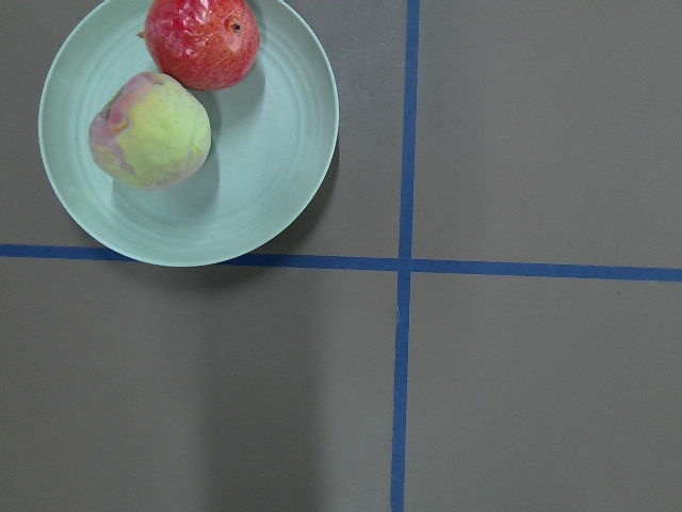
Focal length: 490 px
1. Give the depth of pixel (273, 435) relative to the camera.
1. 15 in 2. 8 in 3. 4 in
1
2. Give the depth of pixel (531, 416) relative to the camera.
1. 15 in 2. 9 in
1
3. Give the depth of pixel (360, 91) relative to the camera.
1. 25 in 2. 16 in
2
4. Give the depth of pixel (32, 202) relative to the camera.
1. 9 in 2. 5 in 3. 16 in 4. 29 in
3
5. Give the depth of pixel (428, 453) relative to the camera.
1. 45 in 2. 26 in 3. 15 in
3
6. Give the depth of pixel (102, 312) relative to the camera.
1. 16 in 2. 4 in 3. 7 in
1
